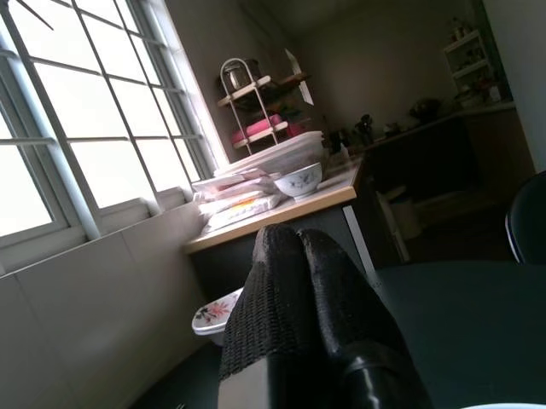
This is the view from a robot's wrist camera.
* **distance to the point at [80, 38] minus distance to the point at [432, 319] (m):** 0.403
* **nearer item, the point at [119, 185] vs the point at [264, 294]:** point at [264, 294]
* **point-to-point distance the point at [80, 38]–the point at [432, 319] (m):** 0.949
* **measured depth of the point at [332, 336] (m):** 0.063
* **the point at [226, 129] depth from viewpoint (m):** 1.226
* **camera-to-point at [234, 102] distance (m):** 1.237
* **Euclidean distance the point at [119, 185] to the point at [226, 129] (m):** 0.496
